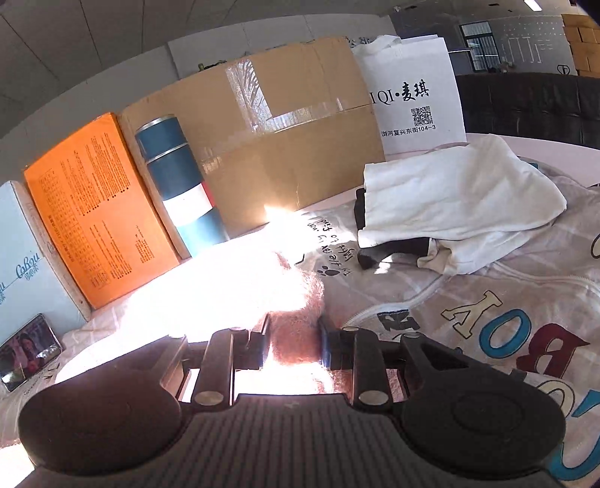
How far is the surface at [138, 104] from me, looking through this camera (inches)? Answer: 13.6
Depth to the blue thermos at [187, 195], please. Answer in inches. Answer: 13.6
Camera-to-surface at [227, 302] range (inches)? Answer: 10.3
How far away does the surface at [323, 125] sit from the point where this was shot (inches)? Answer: 17.1
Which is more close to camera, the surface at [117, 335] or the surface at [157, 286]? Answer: surface at [117, 335]
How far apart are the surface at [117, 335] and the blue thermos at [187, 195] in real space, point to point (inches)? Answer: 7.7
